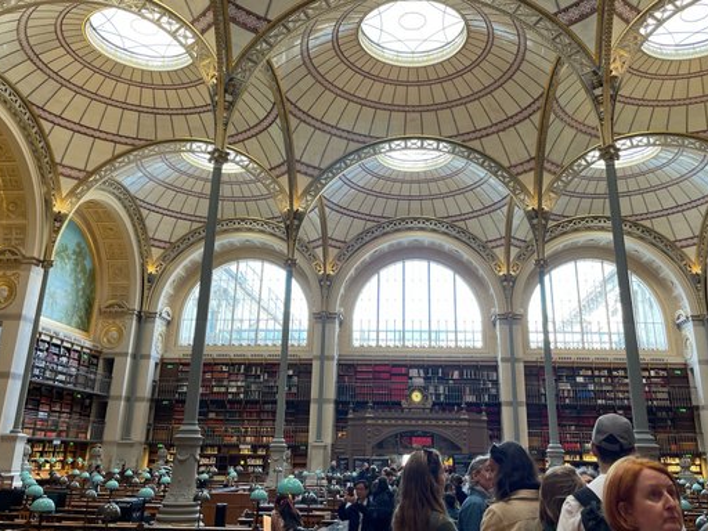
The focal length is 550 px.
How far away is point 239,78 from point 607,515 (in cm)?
1231

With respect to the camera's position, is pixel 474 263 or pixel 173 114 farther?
pixel 474 263

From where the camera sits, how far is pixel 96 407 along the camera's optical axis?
78.1 feet

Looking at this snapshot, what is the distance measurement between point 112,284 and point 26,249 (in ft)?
21.6

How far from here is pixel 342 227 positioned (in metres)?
25.3

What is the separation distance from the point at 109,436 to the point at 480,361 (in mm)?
16080

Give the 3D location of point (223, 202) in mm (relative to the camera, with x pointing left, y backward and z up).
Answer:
(5876, -25198, 2840)

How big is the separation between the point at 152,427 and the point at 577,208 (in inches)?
827

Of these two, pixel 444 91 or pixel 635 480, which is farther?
pixel 444 91

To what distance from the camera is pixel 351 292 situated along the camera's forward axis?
1052 inches

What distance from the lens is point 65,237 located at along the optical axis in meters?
22.2

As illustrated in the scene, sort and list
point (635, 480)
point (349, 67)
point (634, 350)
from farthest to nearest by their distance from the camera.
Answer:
1. point (349, 67)
2. point (634, 350)
3. point (635, 480)

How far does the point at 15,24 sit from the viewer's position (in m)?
15.6

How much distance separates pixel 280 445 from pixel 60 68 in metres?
13.5

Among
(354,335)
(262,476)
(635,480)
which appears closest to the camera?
(635,480)

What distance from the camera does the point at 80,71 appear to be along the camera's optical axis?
17963 mm

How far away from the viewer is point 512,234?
80.9 feet

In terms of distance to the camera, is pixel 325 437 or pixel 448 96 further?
pixel 325 437

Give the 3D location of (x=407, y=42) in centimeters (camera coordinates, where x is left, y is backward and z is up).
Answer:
(-179, -1836, 745)

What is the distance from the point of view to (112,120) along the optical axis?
63.7 ft

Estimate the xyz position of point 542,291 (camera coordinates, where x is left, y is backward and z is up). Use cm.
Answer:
(-642, -1852, -87)

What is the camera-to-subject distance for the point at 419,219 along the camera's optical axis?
2532cm

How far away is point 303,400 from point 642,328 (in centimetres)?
1601
